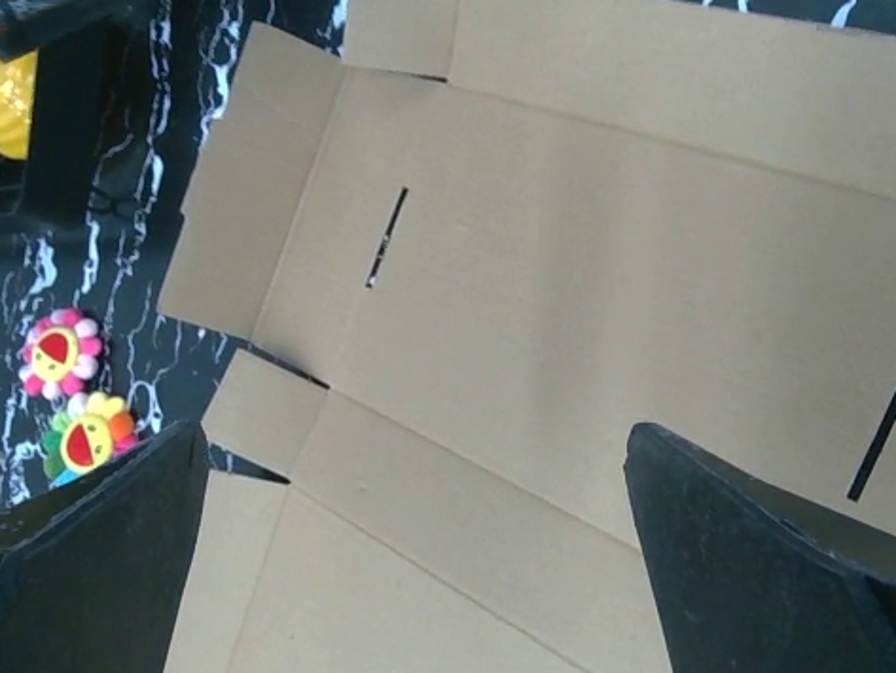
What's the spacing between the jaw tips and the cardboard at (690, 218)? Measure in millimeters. 236 millimeters
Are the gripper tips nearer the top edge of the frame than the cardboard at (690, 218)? No
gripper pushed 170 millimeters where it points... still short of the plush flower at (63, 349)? Yes
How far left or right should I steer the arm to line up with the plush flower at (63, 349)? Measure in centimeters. Left: 24.7 centimeters
